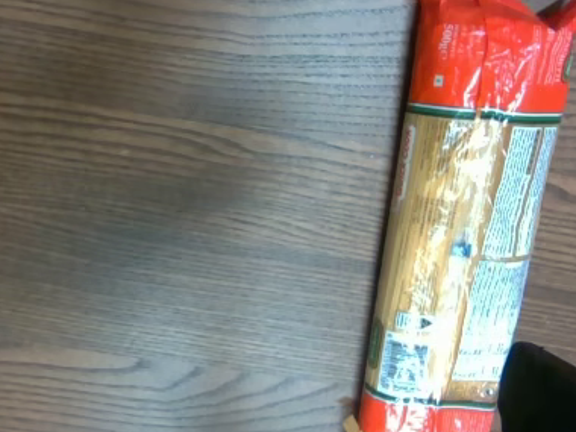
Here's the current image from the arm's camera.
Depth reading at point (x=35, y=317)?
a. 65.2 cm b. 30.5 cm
b
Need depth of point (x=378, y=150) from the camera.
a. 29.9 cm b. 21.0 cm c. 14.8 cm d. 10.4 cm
a
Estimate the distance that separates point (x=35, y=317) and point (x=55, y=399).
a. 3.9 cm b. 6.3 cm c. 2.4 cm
b
